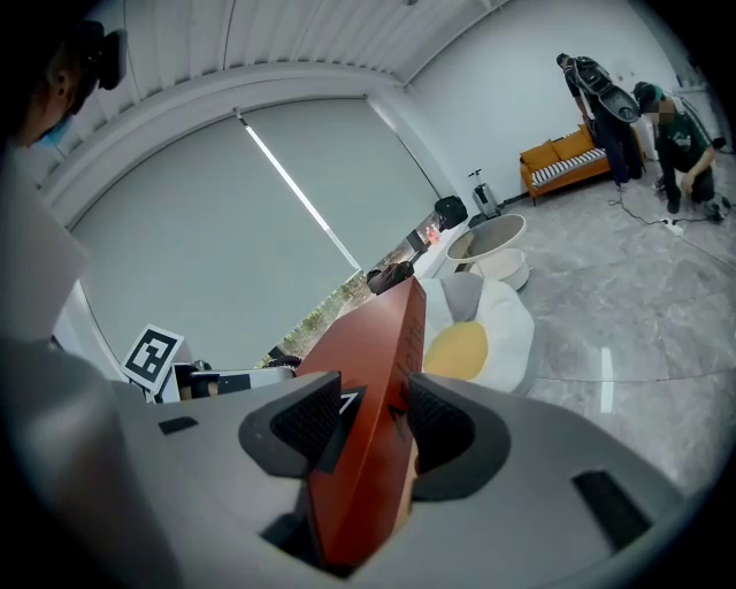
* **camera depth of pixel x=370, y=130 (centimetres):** 165.7
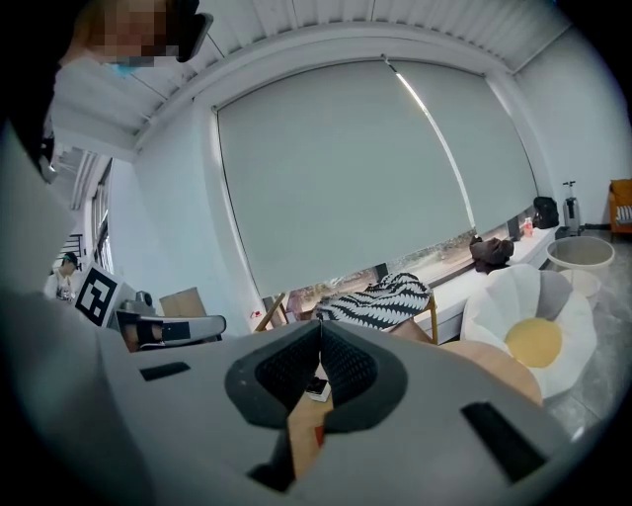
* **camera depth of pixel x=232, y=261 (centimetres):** 91.1
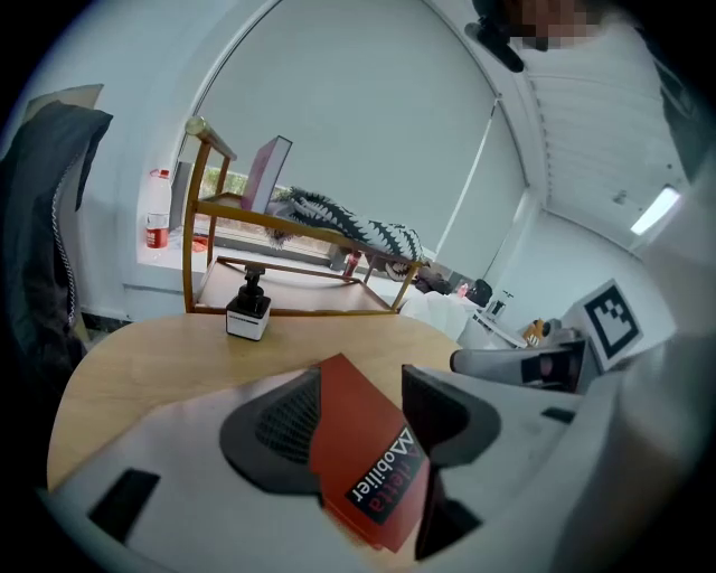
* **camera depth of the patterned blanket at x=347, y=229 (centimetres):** 37.1
